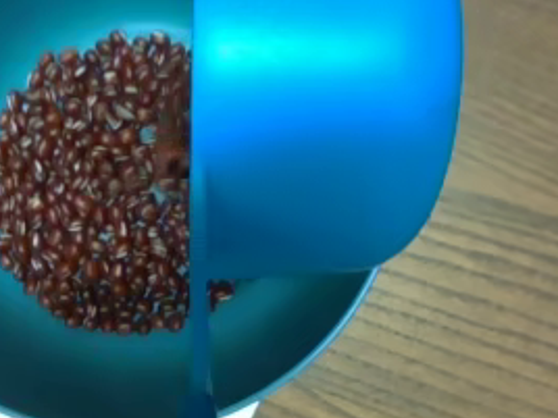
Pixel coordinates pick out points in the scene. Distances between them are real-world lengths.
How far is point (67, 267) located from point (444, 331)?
164 mm

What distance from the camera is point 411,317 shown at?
0.301 meters

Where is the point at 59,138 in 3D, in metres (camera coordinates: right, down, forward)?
(-0.082, -0.026, 0.247)

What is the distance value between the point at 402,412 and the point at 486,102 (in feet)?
0.471

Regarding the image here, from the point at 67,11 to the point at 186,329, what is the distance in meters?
0.124

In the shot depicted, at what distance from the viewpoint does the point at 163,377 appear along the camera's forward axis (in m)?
0.223

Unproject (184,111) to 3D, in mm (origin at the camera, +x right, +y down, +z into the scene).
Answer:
(-36, -37, 255)

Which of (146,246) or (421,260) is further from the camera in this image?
(421,260)

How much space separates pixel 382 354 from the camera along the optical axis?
0.976 feet

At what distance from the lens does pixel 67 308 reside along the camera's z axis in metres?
0.241

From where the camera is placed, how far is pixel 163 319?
0.807ft

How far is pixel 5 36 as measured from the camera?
0.772ft

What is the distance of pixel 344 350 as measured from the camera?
296 mm

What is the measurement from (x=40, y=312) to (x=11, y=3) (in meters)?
0.110

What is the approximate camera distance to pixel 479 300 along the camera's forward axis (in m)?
0.305

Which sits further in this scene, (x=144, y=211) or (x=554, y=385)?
(x=554, y=385)

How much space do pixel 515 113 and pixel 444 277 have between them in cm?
8.2

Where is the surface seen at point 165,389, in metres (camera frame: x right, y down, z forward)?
(-0.037, 0.059, 0.214)

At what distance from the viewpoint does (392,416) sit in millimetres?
295

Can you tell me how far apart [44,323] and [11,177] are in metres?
0.056

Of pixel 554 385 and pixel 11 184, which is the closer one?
pixel 11 184
